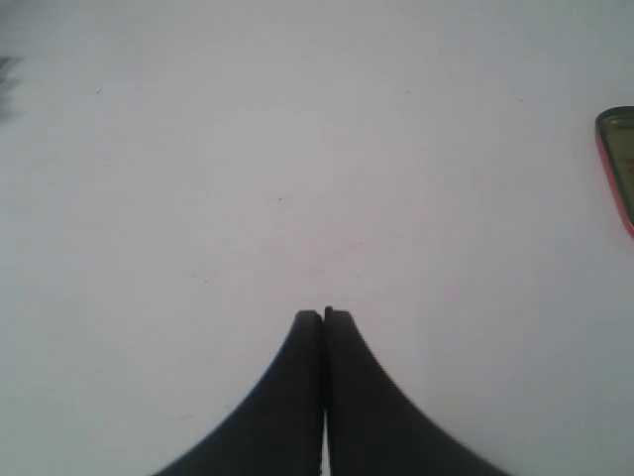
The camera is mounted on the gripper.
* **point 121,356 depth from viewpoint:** 253 mm
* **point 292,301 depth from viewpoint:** 267 mm
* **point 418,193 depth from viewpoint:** 319 mm
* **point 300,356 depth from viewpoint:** 92 mm
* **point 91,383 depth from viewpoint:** 244 mm
